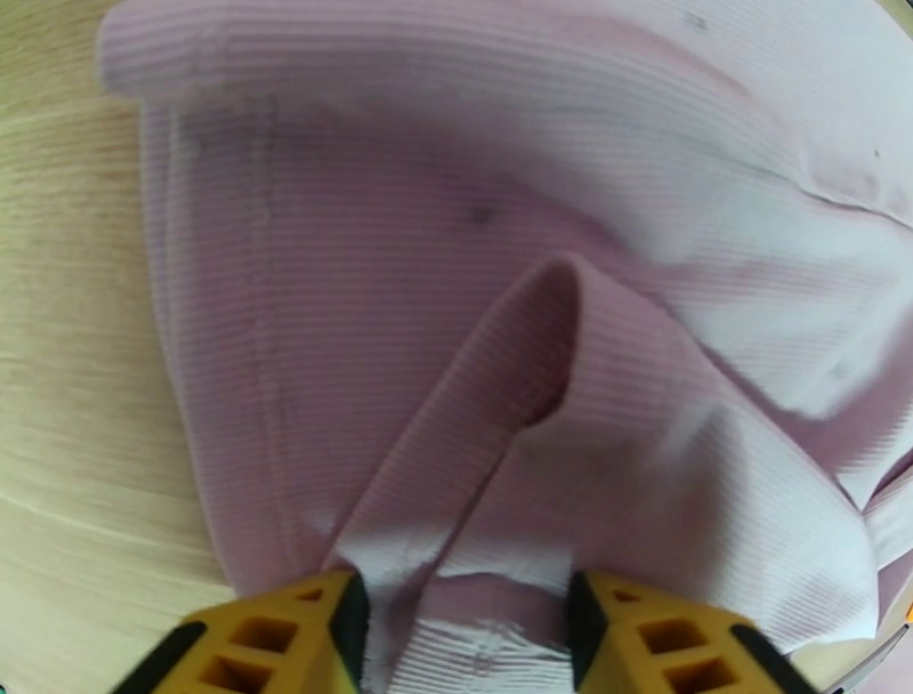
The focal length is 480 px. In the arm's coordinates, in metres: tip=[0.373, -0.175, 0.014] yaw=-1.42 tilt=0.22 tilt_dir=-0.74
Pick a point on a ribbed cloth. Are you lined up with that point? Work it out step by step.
Ribbed cloth: pixel (457, 287)
Spot straight below the gripper: (477, 591)
Error right in the image: about -0.003 m
Error up in the image: about 0.060 m
Image right, in the arm's axes = (cos(yaw), sin(yaw)) = (cos(-1.42), sin(-1.42)) = (0.150, -0.989)
Image up, in the arm's axes = (-sin(yaw), cos(yaw)) = (0.989, 0.150)
Move = error right * image right + error up * image up = -0.003 * (0.150, -0.989) + 0.060 * (0.989, 0.150) = (0.059, 0.012) m
Target = tip + move = (0.373, -0.175) + (0.059, 0.012) = (0.432, -0.163) m
Distance to move = sqrt(0.059^2 + 0.012^2) = 0.060 m
Lined up (within 0.02 m)? 0.060 >= 0.02, so no
